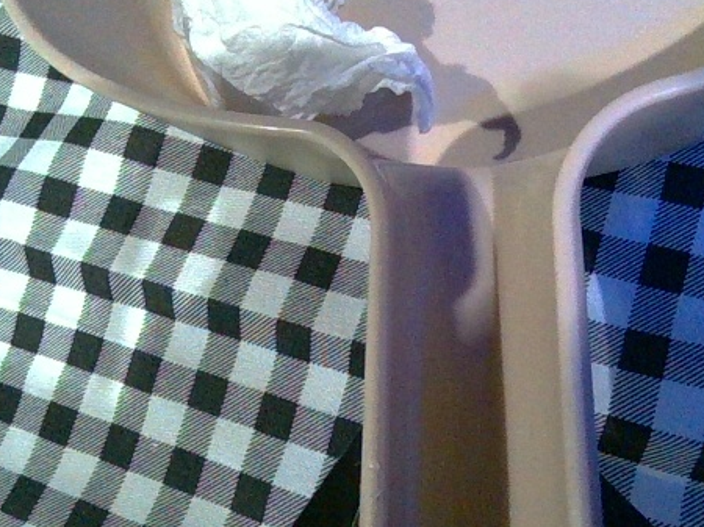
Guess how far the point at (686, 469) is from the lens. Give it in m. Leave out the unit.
0.127

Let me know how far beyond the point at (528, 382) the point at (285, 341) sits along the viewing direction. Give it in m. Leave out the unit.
0.080

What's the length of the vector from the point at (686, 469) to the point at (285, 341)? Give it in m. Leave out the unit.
0.099

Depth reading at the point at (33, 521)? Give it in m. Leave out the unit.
0.171

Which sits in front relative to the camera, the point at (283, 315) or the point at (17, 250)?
point at (283, 315)

